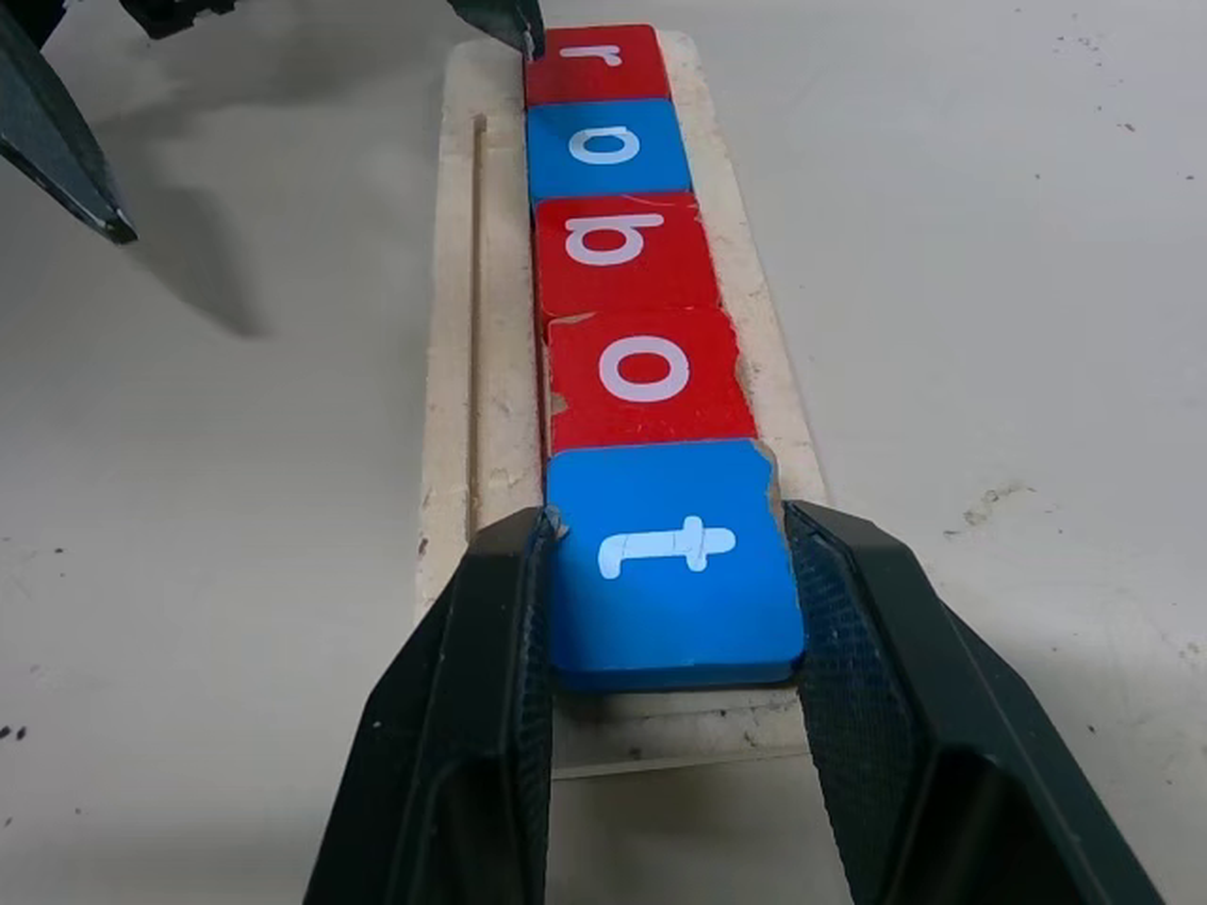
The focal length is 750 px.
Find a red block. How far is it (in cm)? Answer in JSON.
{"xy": [600, 61], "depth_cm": 16.6}
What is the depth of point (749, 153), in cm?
16.3
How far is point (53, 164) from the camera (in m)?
0.11
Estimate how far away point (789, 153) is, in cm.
16.3
